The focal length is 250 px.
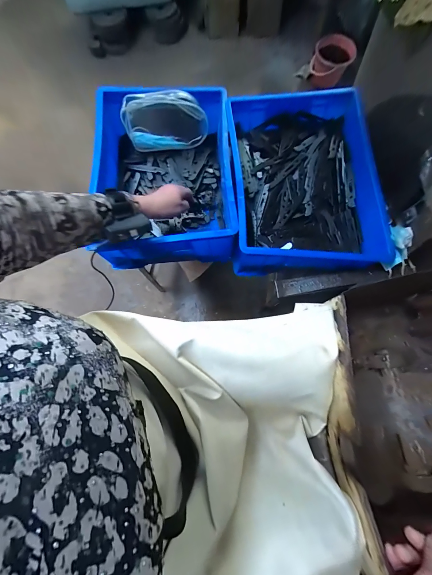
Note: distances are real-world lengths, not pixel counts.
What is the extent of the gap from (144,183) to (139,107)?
0.164 meters

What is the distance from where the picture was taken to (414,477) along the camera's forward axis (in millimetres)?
437

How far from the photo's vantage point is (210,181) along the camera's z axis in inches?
26.50

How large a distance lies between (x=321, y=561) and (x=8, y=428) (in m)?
0.396

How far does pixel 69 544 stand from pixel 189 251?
0.453 metres

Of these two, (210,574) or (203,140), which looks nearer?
(210,574)

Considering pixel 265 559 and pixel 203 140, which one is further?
pixel 203 140

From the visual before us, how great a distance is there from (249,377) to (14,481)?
10.98 inches

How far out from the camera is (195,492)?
32.7 cm

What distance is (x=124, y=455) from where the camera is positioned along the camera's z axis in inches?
6.57

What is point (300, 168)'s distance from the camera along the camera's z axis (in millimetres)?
612

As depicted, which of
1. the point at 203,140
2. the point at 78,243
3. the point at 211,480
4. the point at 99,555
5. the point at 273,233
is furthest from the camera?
the point at 203,140

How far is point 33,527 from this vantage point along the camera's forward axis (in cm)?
13.3

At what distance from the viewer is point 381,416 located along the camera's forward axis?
452 millimetres

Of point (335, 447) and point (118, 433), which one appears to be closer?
point (118, 433)

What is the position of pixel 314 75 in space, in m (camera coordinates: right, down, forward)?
(0.610, -1.317, 1.573)

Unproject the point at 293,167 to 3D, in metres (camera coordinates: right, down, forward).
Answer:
(0.186, -0.291, 0.612)

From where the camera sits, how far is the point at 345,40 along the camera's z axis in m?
1.479

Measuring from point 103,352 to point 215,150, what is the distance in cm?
63.7

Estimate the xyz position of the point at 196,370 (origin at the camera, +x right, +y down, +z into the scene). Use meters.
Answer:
(-0.026, 0.115, 0.350)

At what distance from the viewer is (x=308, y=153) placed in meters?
0.612

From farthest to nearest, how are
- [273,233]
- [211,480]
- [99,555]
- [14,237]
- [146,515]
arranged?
[273,233] → [211,480] → [14,237] → [146,515] → [99,555]

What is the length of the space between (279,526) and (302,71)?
2.182 metres
